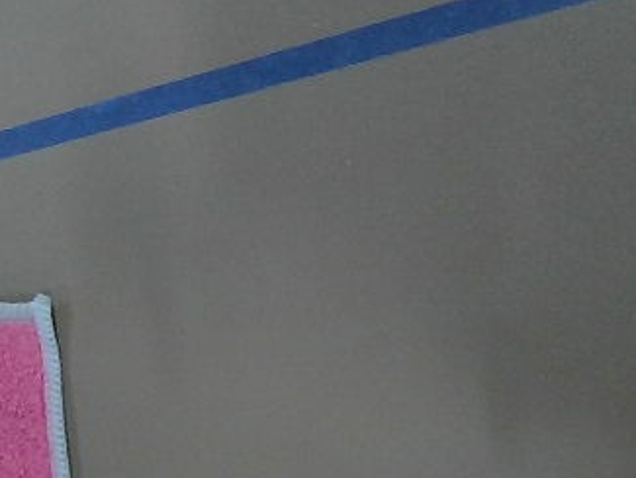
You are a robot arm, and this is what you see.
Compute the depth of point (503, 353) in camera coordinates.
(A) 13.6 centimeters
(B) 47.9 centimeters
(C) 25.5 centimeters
C

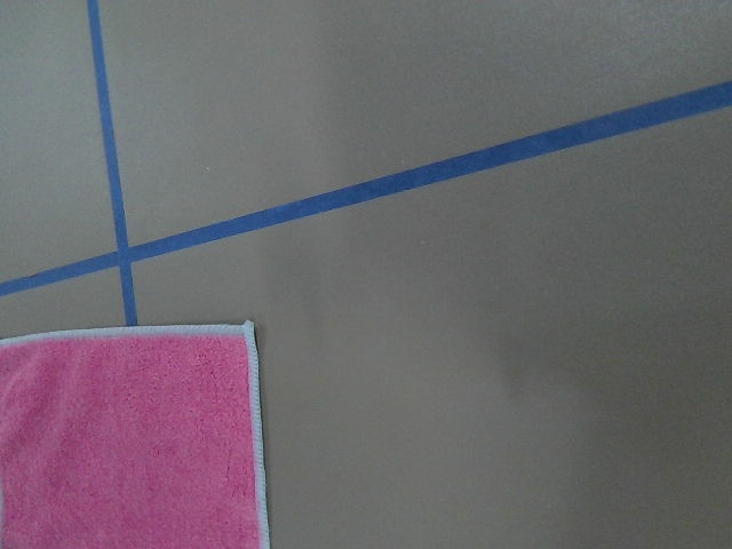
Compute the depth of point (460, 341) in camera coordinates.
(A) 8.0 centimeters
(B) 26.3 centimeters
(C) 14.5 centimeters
B

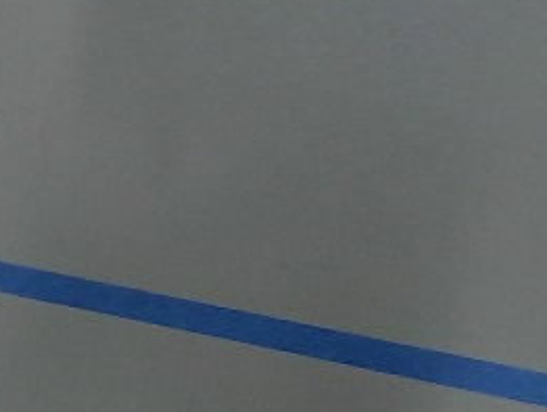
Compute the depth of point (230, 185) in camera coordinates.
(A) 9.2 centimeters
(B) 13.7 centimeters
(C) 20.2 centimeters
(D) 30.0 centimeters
D

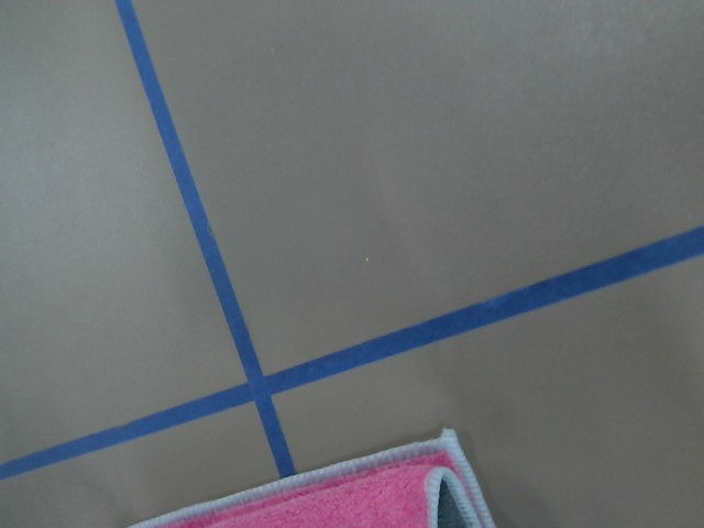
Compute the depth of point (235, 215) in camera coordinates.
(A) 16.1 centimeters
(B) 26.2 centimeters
B

